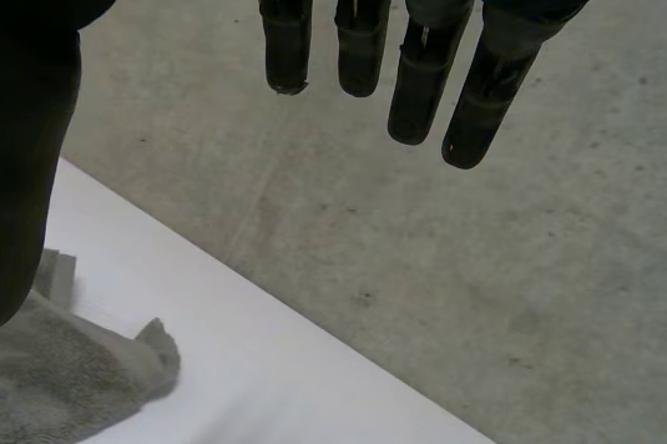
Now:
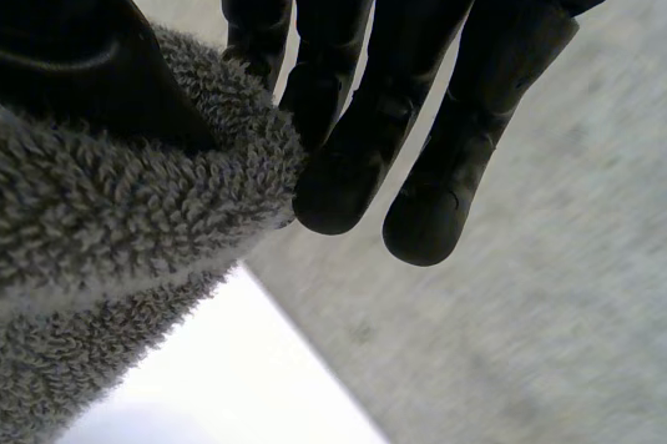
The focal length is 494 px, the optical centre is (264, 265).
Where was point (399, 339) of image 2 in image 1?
[399, 294]
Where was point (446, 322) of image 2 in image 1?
[437, 264]
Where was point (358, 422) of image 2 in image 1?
[385, 381]
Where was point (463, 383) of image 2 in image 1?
[468, 314]
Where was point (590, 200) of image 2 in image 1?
[528, 117]
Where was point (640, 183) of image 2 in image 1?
[564, 91]
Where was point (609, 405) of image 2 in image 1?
[599, 291]
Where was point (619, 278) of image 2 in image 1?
[573, 178]
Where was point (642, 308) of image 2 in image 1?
[600, 197]
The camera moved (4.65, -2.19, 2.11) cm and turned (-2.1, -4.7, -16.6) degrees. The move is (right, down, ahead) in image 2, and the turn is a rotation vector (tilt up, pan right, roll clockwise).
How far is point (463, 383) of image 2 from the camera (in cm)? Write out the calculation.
In image 1: (468, 314)
Lens distortion: small
Corrected for the turn = (468, 314) rotated by (2.1, 4.7, 16.6) degrees = (494, 361)
Parallax in x = 494 - 463 = 31 px
Pixels from centre = 494 - 264 = 230 px
Depth = (focal length × move right - pixels from centre × move ahead) / parallax = (494 × 4.65 - 230 × 2.11) / 31 = (2297.1 - 485.3) / 31 = 1811.8 / 31 = 58.4 cm
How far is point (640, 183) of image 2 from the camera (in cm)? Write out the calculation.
In image 1: (564, 91)
Lens distortion: small
Corrected for the turn = (564, 91) rotated by (2.1, 4.7, 16.6) degrees = (669, 166)
Parallax in x = 669 - 640 = 29 px
Pixels from centre = 669 - 264 = 405 px
Depth = (focal length × move right - pixels from centre × move ahead) / parallax = (494 × 4.65 - 405 × 2.11) / 29 = (2297.1 - 854.55) / 29 = 1442.55 / 29 = 49.7 cm
